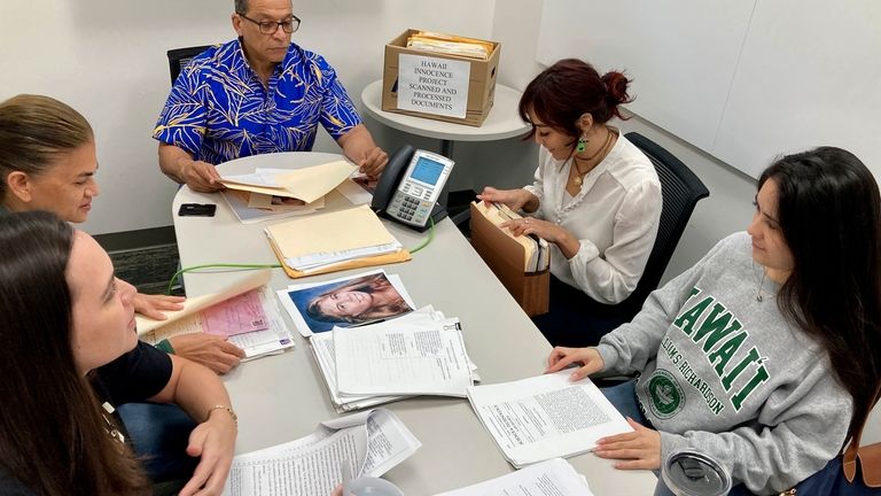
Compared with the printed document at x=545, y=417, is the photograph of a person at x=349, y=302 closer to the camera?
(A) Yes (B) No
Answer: B
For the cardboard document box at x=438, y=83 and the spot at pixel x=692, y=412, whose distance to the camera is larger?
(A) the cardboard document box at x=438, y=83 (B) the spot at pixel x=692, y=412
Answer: A
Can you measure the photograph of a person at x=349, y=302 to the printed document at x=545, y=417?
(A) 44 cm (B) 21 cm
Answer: A
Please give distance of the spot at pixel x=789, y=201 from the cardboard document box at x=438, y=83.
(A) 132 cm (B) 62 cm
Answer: A
